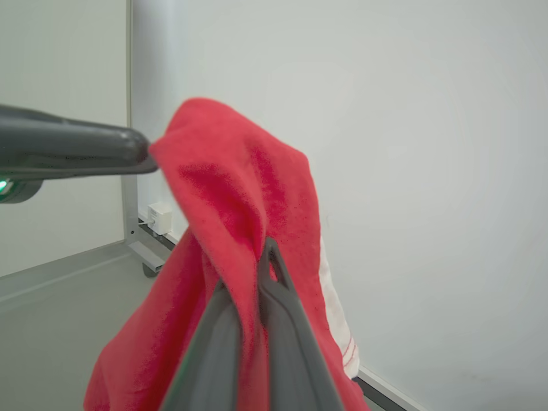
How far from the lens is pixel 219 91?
0.741m

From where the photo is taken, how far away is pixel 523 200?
0.419 metres

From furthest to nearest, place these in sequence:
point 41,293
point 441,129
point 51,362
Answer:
point 41,293 > point 51,362 > point 441,129

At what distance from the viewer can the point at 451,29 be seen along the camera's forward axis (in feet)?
1.428

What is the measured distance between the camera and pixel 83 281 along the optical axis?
2.662ft

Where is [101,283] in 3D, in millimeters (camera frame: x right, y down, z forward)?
(-535, 242, 812)

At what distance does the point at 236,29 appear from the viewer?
0.670 meters

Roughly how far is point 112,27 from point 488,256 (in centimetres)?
96.9

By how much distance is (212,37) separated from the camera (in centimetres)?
71.9

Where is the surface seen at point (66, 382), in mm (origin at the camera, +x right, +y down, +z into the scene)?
(-444, 378, 529)

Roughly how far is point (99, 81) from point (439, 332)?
983mm

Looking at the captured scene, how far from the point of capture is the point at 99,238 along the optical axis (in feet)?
2.732

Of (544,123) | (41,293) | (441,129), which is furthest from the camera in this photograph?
(41,293)

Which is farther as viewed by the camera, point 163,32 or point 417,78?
point 163,32

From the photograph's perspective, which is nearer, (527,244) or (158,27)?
(527,244)

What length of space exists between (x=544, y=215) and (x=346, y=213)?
0.306 m

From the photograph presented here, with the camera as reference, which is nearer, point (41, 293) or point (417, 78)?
point (417, 78)

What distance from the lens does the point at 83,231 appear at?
790mm

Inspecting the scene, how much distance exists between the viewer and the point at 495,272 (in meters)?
0.455

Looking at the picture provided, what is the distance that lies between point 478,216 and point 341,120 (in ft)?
0.956

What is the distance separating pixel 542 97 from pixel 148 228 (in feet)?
3.695

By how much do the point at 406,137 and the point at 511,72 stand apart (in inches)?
6.25

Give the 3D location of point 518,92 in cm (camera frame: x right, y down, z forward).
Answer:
(34.3, -15.9, 40.3)
